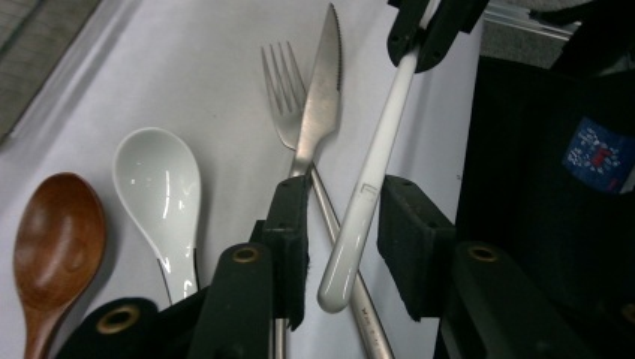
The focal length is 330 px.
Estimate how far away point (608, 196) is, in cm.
21.9
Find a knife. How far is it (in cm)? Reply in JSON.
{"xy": [322, 83], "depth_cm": 20.2}
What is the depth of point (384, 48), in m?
0.226
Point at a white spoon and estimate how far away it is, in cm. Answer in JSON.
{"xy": [158, 186], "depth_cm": 17.0}
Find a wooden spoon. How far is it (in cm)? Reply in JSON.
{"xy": [56, 240], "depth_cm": 15.5}
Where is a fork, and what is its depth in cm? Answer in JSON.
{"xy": [280, 90], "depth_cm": 20.8}
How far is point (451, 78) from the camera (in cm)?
22.2
